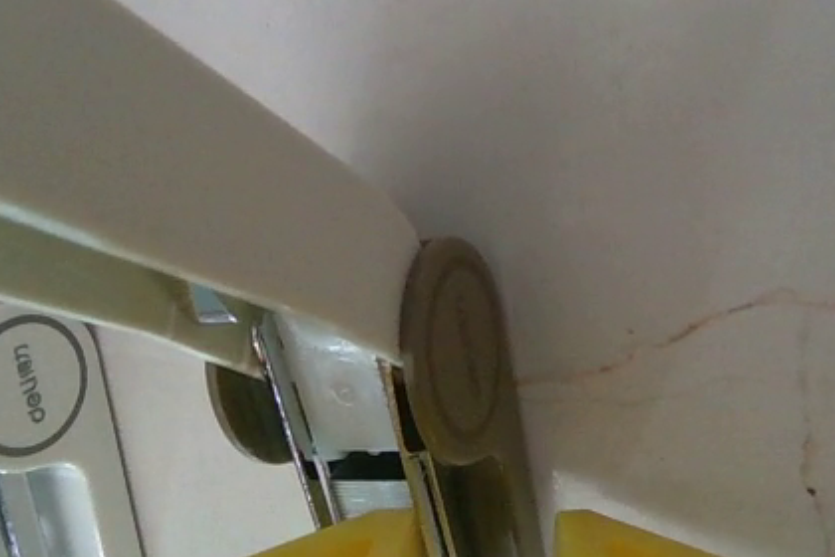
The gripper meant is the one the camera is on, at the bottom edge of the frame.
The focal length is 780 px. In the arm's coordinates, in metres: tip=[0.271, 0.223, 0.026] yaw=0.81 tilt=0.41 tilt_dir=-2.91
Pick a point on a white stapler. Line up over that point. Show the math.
White stapler: pixel (106, 197)
Spot straight below the gripper: (490, 542)
Offset right in the picture ≈ -0.007 m
Offset up in the picture ≈ 0.048 m
Picture right, in the arm's axes = (cos(yaw), sin(yaw)) = (cos(0.81), sin(0.81)) = (0.689, 0.724)
Picture up, in the arm's axes = (-sin(yaw), cos(yaw)) = (-0.724, 0.689)
Move = offset right × picture right + offset up × picture up = -0.007 × (0.689, 0.724) + 0.048 × (-0.724, 0.689) = (-0.040, 0.028) m
Goal = tip + move = (0.271, 0.223) + (-0.040, 0.028) = (0.231, 0.251) m
Length of the move = √((-0.040)² + 0.028²) = 0.049 m
Lined up before the move (within 0.02 m)? 0.049 ≥ 0.02, so no
